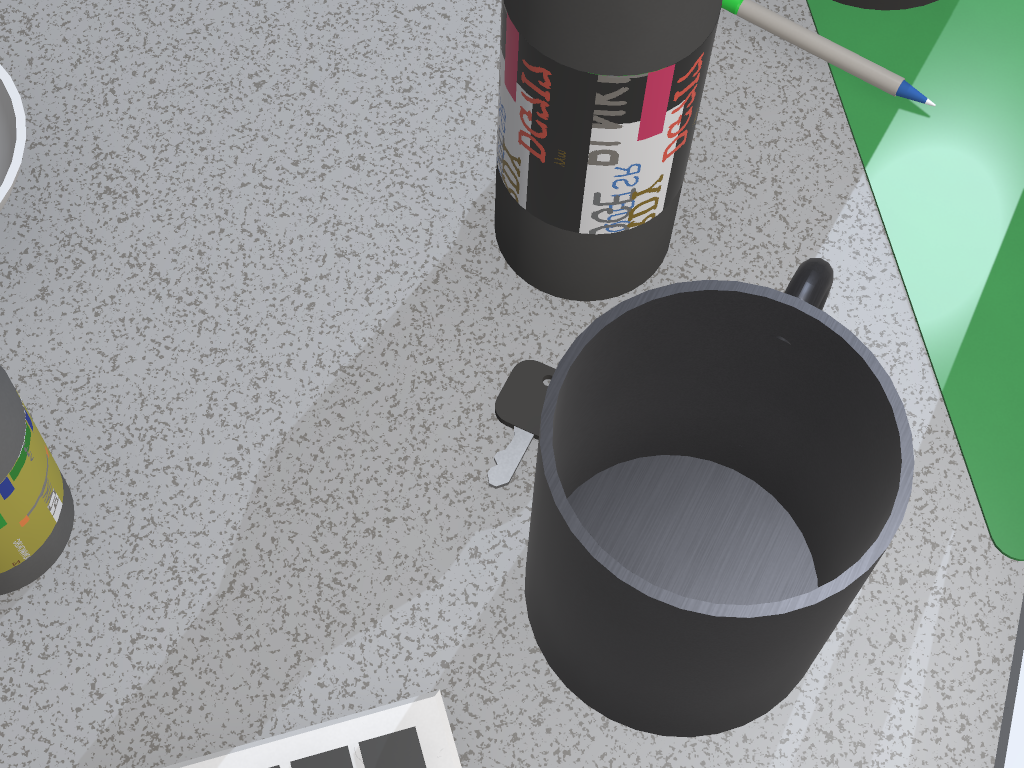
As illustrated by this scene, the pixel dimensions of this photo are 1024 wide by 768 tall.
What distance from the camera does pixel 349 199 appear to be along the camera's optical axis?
0.52 metres

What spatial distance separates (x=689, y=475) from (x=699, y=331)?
7.7 cm

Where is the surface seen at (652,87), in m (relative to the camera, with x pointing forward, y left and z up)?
(0.413, -0.038, 0.079)

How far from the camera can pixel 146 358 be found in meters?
0.49

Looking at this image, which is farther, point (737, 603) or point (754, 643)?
point (737, 603)

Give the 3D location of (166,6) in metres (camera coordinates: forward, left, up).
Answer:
(0.562, 0.126, 0.138)

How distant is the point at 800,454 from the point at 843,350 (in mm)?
59

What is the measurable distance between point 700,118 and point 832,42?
0.185ft

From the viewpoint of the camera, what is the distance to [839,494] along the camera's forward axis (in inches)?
16.83

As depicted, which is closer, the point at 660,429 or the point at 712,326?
the point at 712,326

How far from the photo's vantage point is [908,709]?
1.464 ft

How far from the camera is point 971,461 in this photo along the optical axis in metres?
0.48

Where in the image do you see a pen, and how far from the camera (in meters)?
(824,49), 0.551 meters

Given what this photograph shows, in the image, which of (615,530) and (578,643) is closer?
(578,643)

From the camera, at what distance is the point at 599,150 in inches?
17.13

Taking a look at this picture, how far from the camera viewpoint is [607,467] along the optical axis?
47.4 centimetres

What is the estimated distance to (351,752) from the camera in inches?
16.60

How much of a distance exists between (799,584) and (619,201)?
0.413ft
